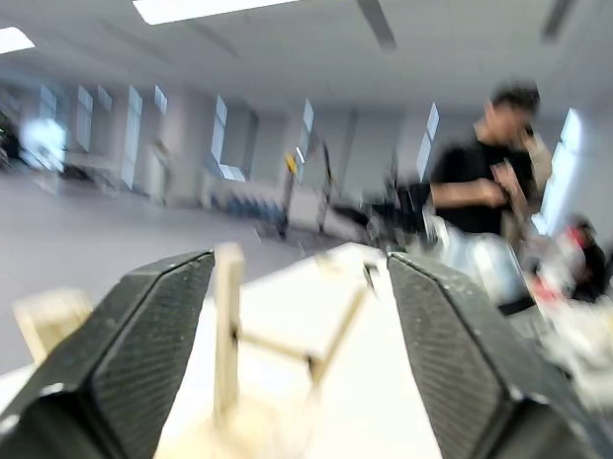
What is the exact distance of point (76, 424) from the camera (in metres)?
0.05

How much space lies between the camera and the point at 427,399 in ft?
0.23

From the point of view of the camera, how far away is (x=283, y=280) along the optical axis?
0.98 metres

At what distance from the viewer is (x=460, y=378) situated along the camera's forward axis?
0.188ft

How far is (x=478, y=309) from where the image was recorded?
0.06 metres

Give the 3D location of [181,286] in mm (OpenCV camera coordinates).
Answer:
(-33, 15, 78)

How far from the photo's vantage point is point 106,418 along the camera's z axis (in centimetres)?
4.9

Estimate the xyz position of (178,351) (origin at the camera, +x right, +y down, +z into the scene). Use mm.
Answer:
(-33, 31, 75)

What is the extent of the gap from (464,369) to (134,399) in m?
0.06

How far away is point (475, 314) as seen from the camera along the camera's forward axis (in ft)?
0.20

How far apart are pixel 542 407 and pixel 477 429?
1.3 cm

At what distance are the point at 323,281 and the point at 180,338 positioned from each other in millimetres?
983

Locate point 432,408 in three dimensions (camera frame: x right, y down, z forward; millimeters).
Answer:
(29, 42, 67)

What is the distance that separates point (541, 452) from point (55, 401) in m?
0.07

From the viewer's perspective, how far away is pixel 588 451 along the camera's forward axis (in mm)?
38

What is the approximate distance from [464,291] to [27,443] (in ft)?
0.27

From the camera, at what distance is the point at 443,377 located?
63mm

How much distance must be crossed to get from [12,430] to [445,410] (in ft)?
0.24
